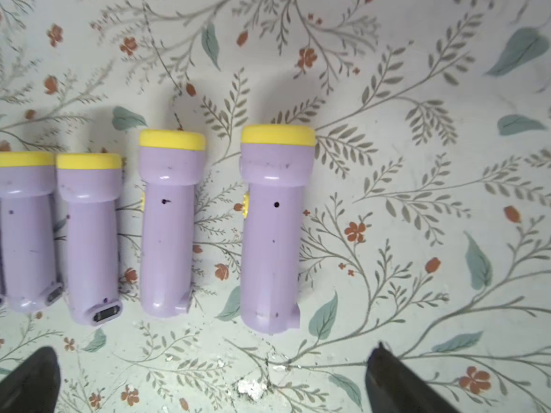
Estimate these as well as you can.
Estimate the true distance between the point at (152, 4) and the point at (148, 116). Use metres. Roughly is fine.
0.08
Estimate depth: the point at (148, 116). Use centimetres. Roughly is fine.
23
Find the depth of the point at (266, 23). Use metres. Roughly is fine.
0.22
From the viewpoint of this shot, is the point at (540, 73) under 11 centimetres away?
no
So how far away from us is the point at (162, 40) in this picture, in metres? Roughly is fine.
0.22
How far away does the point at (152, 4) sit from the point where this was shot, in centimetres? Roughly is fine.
22
